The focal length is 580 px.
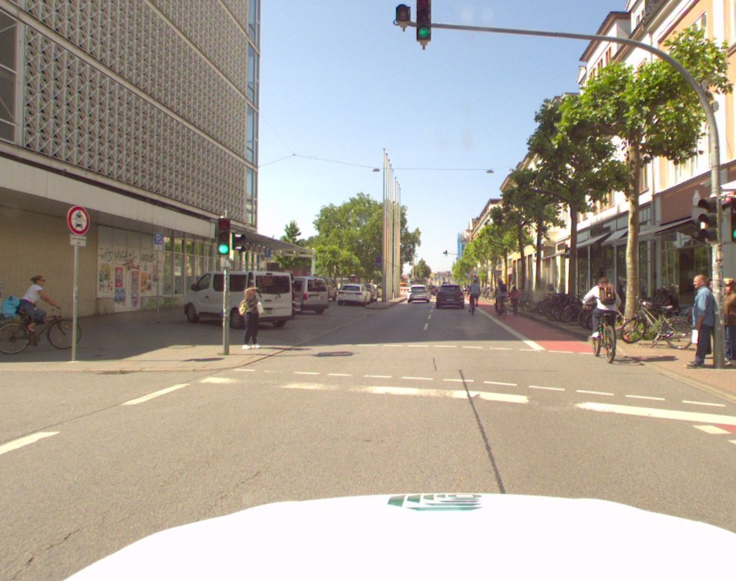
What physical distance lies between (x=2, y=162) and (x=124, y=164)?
29.8ft

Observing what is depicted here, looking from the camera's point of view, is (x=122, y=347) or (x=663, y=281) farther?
(x=663, y=281)

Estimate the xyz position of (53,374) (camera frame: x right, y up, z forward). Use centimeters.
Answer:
(-557, -148, 1109)

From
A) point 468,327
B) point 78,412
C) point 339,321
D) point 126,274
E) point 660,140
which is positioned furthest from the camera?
point 126,274

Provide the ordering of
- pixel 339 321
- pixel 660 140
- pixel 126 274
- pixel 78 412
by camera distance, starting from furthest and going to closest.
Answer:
pixel 126 274
pixel 339 321
pixel 660 140
pixel 78 412

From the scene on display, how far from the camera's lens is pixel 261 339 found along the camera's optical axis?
54.9ft

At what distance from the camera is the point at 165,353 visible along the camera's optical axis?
14.0 metres

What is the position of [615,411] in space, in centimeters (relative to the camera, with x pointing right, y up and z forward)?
(295, -142, 657)

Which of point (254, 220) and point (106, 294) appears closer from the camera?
point (106, 294)

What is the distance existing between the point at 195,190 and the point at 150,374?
22.0m

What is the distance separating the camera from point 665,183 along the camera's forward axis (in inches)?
972

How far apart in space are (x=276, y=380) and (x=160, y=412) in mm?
2449

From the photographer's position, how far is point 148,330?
19.3 metres

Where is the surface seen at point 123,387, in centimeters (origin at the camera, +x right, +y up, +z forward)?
(-371, -147, 945)

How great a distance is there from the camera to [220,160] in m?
34.6

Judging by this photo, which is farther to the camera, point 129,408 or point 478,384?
point 478,384

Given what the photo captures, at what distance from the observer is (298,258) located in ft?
182

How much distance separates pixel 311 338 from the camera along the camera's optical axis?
694 inches

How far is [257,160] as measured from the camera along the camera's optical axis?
136ft

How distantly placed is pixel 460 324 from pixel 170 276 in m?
16.6

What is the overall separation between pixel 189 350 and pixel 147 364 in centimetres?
241

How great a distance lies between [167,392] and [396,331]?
11.2 m

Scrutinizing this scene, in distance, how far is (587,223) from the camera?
125ft
